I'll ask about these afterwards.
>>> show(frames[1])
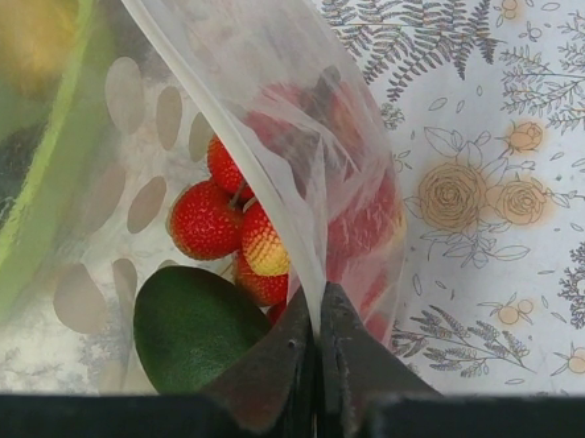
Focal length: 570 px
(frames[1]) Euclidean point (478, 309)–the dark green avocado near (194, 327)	0.172 m
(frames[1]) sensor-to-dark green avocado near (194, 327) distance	0.251 m
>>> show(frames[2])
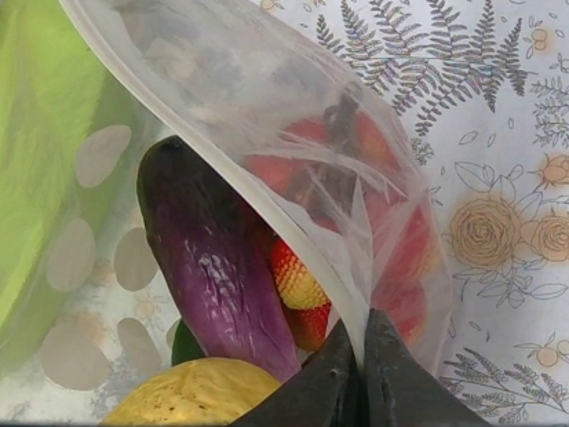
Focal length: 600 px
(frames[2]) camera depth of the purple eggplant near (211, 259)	0.249 m
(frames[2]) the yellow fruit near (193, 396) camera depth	0.202 m
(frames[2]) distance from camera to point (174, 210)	0.258 m
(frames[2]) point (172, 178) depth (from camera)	0.260 m
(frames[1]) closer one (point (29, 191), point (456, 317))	point (29, 191)
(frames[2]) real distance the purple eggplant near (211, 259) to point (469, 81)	0.199 m
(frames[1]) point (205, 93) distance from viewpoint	0.119 m
